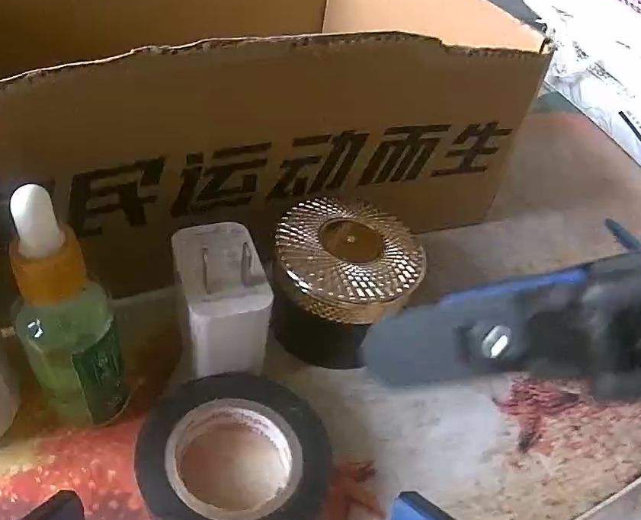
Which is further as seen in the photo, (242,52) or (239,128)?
(239,128)

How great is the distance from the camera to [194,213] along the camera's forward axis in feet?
0.716

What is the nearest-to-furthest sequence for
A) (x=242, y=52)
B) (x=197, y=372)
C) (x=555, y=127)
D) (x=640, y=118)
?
1. (x=242, y=52)
2. (x=197, y=372)
3. (x=555, y=127)
4. (x=640, y=118)

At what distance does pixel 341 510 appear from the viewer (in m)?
0.184

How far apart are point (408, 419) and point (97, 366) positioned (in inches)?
4.70

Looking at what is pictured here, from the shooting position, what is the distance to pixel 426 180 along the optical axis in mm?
262

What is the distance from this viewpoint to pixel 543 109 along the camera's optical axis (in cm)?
44.5

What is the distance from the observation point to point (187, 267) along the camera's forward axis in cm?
18.9

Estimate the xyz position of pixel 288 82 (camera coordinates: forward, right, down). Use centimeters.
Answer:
(19.2, -1.0, -6.2)

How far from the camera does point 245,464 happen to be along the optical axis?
18.5 centimetres

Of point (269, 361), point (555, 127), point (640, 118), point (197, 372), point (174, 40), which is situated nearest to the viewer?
point (197, 372)

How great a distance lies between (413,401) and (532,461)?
0.057 metres

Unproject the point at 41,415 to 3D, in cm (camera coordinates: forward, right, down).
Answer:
(18.9, -10.5, 5.6)

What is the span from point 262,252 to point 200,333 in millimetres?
76

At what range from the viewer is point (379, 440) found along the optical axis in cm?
20.7

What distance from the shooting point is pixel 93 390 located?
174mm

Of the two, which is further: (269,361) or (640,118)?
(640,118)

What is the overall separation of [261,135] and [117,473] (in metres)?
0.132

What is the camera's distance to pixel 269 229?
0.798ft

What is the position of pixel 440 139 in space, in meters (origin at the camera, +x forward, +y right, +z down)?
(0.245, 0.053, -0.054)

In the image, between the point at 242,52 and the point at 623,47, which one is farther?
the point at 623,47

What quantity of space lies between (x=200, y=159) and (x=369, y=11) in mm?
220

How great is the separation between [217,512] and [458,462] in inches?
3.79
